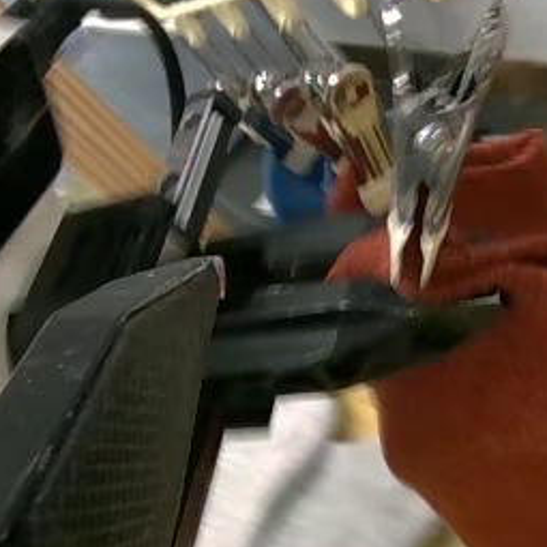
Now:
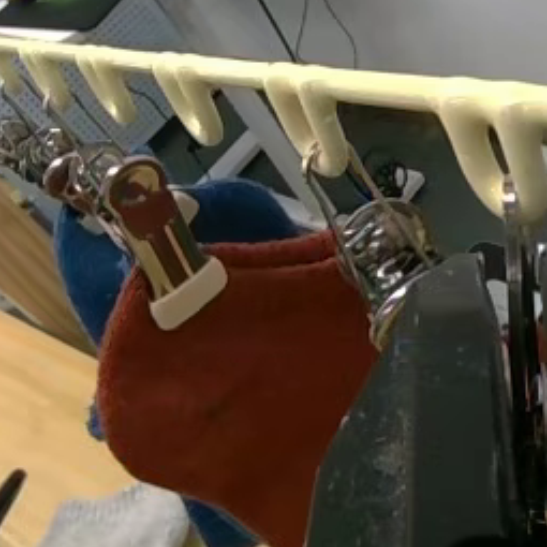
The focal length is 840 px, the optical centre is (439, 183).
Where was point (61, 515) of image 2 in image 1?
hidden
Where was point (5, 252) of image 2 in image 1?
hidden
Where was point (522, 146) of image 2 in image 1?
moved
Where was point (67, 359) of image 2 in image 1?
hidden
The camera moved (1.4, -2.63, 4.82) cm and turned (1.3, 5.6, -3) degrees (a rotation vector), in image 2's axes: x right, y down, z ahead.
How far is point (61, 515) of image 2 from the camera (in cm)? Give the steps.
Same point in image 1: hidden, so can't triangulate
Estimated depth ≈ 42.6 cm
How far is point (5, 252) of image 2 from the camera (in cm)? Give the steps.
Same point in image 1: hidden, so can't triangulate
Estimated depth ≈ 53.0 cm
